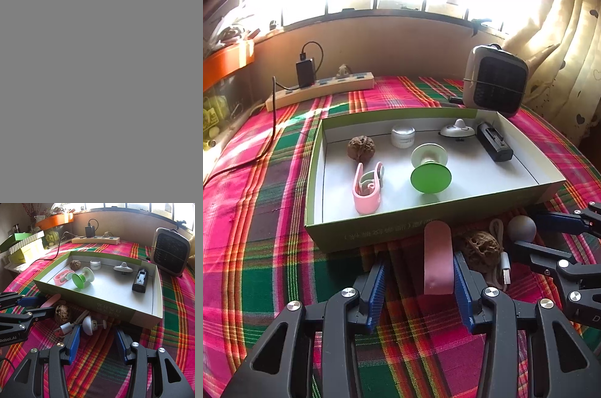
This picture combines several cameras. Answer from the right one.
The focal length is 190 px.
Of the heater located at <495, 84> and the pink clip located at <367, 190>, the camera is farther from the heater.
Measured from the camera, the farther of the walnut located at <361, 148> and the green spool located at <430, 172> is the walnut.
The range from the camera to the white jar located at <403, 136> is 197 mm.
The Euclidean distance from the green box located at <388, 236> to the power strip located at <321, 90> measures 366 mm.
